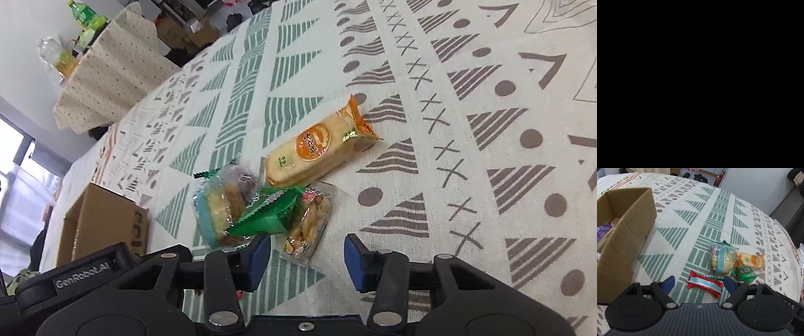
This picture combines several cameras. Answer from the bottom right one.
**i need the depth for the red wrapped bar at (705, 283)
A rough figure will do. Don't use digits.**
One hundred sixty-two millimetres.

**Which sits further from the lens, the surface at (718, 297) or the orange cracker pack at (750, 260)?**
The orange cracker pack at (750, 260).

**Roughly how much farther back than the patterned bedspread at (713, 210) is the floor at (692, 177)? A rough figure will do. Don't use digits.**
One thousand one hundred sixty-six millimetres.

